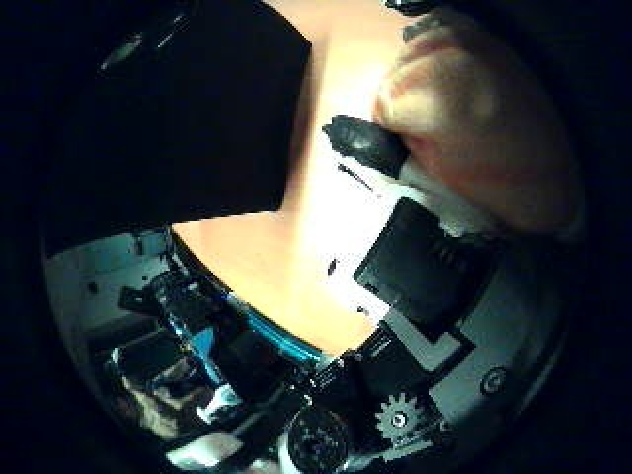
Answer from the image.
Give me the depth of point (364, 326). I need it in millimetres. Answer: 162 mm
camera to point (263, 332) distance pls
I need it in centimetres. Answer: 35.1 cm
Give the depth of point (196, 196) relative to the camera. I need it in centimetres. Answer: 9.4 cm
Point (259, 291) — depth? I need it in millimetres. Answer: 252 mm
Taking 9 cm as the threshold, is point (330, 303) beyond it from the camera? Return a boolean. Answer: true
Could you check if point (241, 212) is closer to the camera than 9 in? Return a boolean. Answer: true
